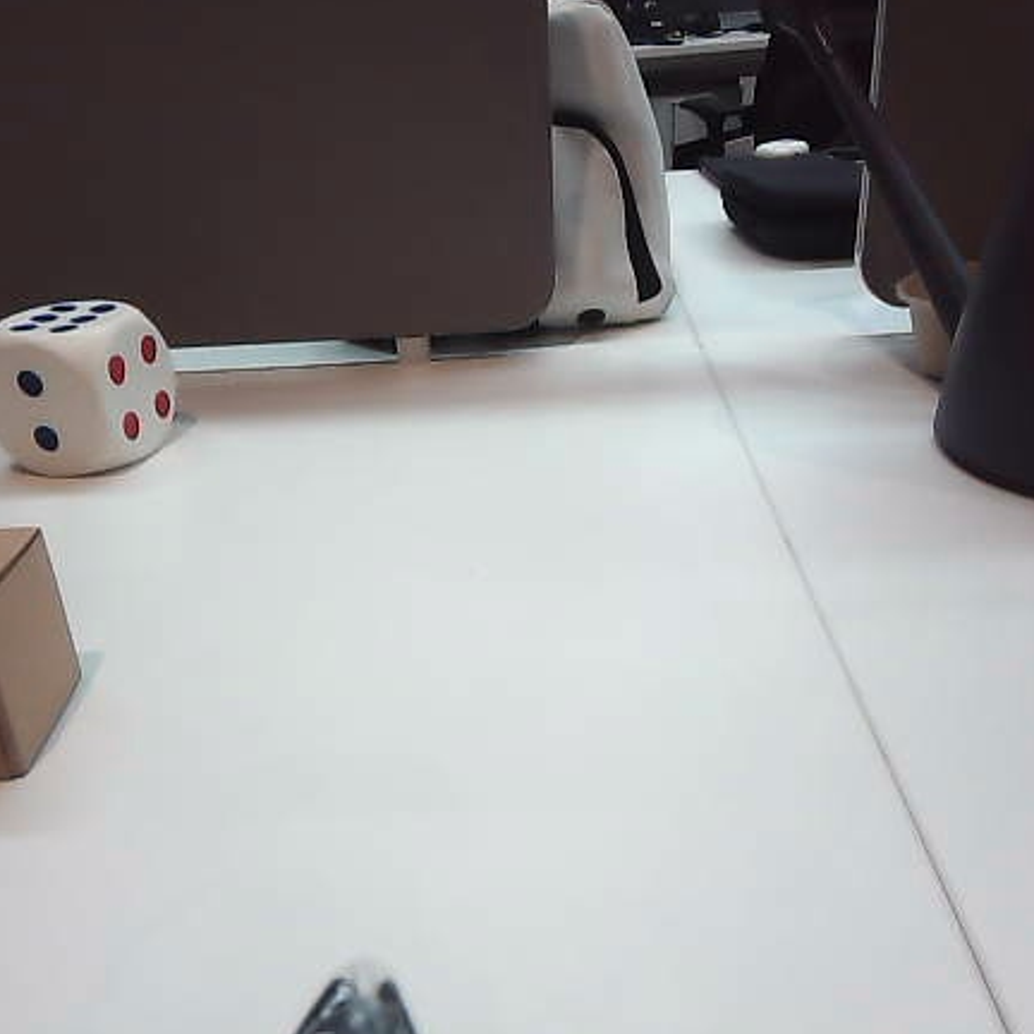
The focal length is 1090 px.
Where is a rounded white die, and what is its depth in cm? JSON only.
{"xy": [75, 372], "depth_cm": 59.4}
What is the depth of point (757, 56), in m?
3.42
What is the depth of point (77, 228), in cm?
73.0
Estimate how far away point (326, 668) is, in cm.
43.1
